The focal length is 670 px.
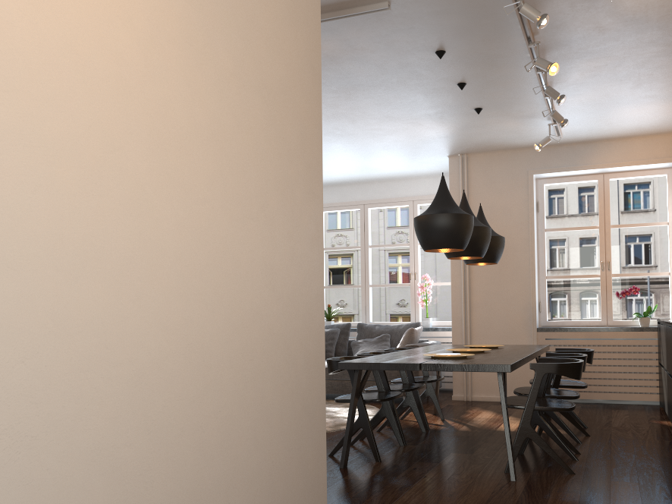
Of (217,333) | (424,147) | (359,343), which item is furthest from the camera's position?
(359,343)

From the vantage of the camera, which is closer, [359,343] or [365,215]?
[359,343]

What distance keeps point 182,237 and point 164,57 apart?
18.5 inches

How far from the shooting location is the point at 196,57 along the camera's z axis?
193 centimetres

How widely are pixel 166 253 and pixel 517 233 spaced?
6.13 meters

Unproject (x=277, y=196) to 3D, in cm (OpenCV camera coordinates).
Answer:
(-20, -19, 234)

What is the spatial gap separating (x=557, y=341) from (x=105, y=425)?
20.8 ft

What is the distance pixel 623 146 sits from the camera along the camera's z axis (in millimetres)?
7031

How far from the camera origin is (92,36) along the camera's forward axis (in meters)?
1.55

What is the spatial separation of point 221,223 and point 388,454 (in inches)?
122

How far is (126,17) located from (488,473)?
3333mm

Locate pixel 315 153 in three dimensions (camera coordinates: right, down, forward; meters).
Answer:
(-0.08, -0.38, 2.66)

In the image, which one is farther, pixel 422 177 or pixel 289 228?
pixel 422 177

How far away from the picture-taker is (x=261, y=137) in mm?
2258

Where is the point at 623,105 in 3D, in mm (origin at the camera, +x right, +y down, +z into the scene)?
(2523, -1287, 5924)

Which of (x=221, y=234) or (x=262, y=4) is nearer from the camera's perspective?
(x=221, y=234)

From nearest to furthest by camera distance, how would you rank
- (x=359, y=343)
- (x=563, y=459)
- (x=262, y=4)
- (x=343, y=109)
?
(x=262, y=4)
(x=563, y=459)
(x=343, y=109)
(x=359, y=343)

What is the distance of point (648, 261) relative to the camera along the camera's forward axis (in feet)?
173

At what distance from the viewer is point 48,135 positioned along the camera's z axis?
1.41m

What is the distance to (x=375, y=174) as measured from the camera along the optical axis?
8.70 meters

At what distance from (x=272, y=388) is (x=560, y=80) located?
4.06 m

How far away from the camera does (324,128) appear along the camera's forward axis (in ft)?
21.7

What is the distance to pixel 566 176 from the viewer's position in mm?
7463
